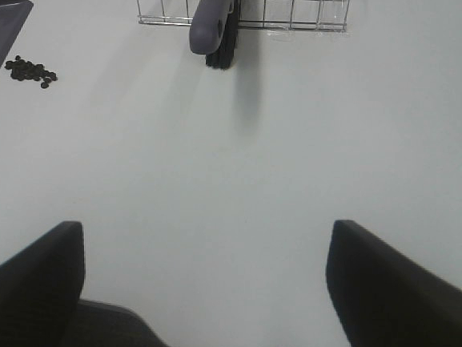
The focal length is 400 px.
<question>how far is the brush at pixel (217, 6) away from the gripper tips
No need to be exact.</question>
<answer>12 in.</answer>
